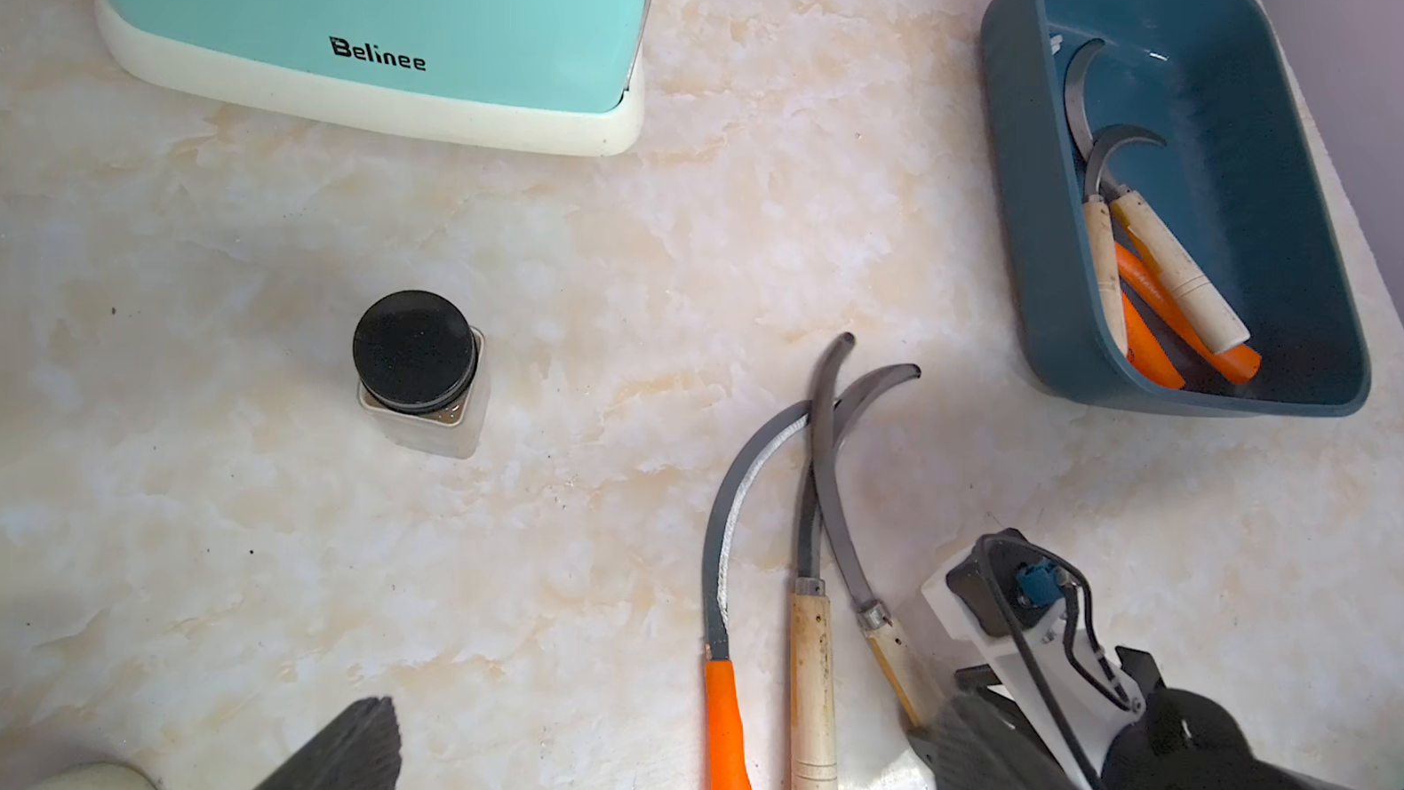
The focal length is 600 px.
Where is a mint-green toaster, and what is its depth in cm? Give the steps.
Position in the image: (406, 11)
Opposite edges: (98, 20), (643, 20)
Span in the image = 643 − 98 = 545 px
Physical span ≈ 26.0 cm
Depth = focal length × physical span / span in the image = 600 × 26.0 / 545 = 28.6 cm
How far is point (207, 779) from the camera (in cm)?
25.4
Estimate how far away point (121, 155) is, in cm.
30.2
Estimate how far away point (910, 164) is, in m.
0.438
